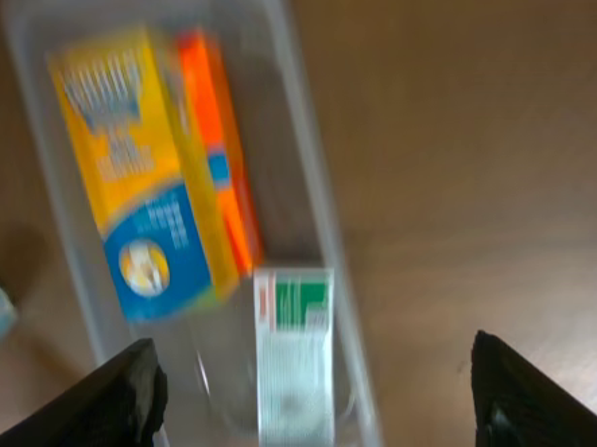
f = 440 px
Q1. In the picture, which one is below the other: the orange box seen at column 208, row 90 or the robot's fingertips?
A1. the robot's fingertips

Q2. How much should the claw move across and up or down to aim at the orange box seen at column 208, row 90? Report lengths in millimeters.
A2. 55 to the left, then 23 up

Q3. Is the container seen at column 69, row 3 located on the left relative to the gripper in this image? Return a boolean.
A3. true

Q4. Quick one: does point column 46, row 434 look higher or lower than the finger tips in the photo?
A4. lower

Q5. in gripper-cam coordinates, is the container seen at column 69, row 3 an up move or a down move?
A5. up

